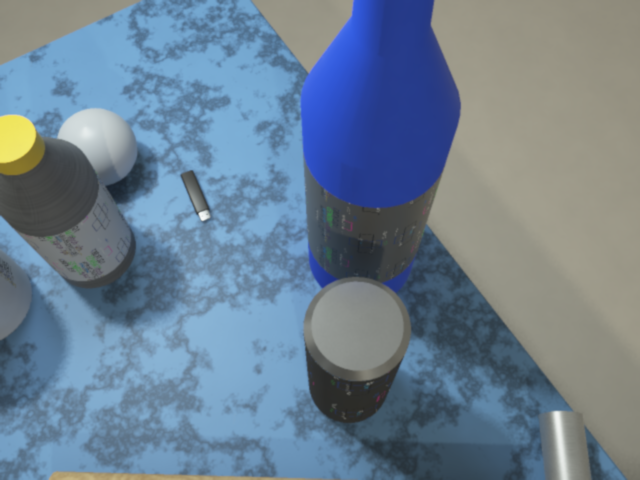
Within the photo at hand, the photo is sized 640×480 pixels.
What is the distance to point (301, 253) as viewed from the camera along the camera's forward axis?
48.4 cm

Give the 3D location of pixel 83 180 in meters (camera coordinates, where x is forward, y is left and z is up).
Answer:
(0.387, 0.138, 0.035)

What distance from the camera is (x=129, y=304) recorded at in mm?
468

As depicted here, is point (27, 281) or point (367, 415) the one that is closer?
point (367, 415)

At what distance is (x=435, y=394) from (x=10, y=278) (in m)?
0.29

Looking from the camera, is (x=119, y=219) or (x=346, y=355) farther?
(x=119, y=219)

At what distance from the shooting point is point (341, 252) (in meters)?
0.39

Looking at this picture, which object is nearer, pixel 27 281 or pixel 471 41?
pixel 27 281

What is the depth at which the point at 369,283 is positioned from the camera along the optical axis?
33.1 centimetres

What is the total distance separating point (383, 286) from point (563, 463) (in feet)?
0.57

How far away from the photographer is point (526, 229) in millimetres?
1168

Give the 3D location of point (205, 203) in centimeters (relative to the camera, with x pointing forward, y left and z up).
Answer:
(49.5, 8.6, 2.7)

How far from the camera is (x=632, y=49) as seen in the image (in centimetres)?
133.2

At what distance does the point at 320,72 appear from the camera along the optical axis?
0.29m

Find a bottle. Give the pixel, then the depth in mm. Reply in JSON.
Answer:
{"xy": [61, 206], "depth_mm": 379}

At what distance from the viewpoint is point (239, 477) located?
1.324ft

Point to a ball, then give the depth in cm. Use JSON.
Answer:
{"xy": [102, 142], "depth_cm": 46.3}

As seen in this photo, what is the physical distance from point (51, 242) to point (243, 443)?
0.574 feet

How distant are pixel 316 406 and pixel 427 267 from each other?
0.13 m
